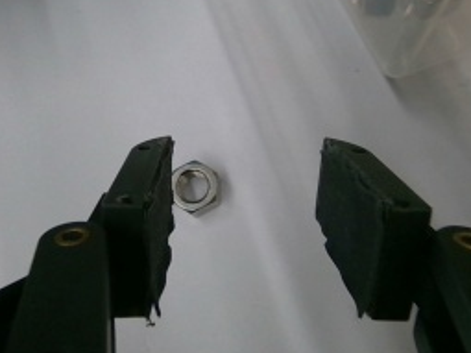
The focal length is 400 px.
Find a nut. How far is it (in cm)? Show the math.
Location: (194, 170)
Edges: (195, 161), (195, 213)
Size in the image = 213 − 161 = 52 px
Physical size ≈ 2.3 cm
Depth = focal length × physical size / size in the image = 400 × 2.3 / 52 = 17.7 cm
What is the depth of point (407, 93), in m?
0.182
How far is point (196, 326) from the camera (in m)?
0.166
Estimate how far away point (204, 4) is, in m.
0.217
